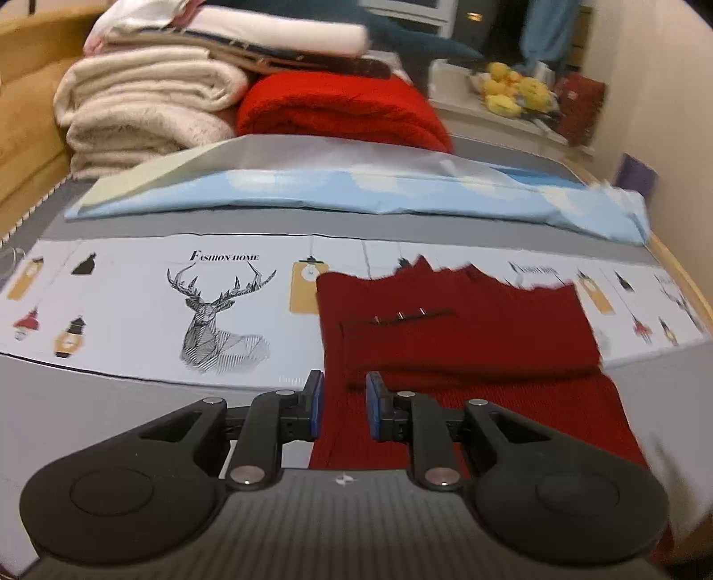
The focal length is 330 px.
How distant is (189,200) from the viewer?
0.63 meters

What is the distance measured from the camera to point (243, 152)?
686 millimetres

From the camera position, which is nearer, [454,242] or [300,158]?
[454,242]

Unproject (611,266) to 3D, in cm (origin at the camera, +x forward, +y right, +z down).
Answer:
(65.6, 66.7, -7.9)

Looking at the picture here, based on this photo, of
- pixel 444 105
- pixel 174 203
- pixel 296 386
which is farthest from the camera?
pixel 444 105

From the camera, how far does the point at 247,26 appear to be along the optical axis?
621mm

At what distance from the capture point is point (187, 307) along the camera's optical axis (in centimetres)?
44.3

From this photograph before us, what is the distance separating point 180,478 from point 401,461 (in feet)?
0.98

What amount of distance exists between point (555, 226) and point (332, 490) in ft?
3.00

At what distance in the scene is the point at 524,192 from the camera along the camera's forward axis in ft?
2.67

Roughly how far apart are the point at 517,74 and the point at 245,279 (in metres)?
1.56

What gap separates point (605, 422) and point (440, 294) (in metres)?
0.32

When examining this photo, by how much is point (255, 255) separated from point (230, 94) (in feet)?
1.57

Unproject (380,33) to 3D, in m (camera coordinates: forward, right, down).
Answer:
(0.728, 0.088, -0.748)

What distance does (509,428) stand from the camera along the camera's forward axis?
0.08 m

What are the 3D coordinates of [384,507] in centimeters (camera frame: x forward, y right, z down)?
(5.2, 0.6, 3.8)

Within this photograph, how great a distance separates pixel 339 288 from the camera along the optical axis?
0.47 m

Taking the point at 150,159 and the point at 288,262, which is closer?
the point at 288,262

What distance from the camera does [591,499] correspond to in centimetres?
4.4

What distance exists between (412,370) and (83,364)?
17.27 inches

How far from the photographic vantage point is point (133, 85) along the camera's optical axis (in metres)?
0.60

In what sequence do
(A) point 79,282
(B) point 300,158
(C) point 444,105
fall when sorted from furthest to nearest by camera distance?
(C) point 444,105 → (B) point 300,158 → (A) point 79,282

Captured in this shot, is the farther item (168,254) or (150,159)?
(150,159)
